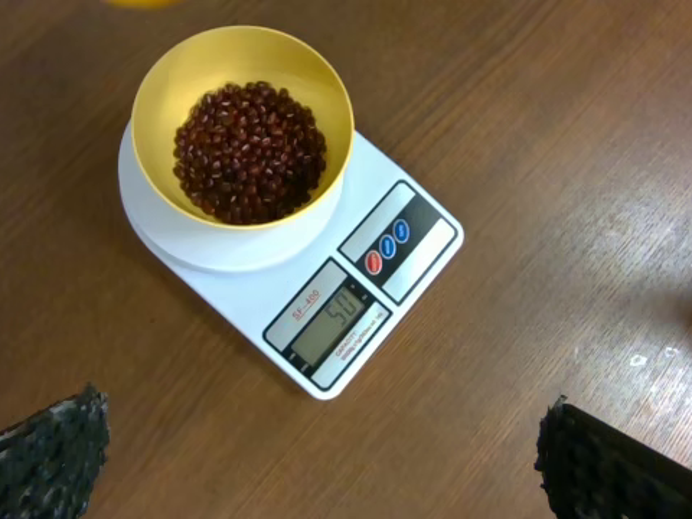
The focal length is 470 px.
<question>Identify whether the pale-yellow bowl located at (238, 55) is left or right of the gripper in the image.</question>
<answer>Left.</answer>
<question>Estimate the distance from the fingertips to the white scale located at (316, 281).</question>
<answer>20.9 centimeters.</answer>
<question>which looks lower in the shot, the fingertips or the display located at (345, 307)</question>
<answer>The fingertips.</answer>
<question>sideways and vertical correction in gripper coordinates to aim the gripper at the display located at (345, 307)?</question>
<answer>1.0 centimeters right and 9.0 centimeters down.</answer>
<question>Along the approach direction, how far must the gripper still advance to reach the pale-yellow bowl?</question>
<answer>23.5 centimeters.</answer>
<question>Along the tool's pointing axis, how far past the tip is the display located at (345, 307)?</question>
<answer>19.0 centimeters.</answer>
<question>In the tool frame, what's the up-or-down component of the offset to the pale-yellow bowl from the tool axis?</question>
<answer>5.9 centimeters up.</answer>
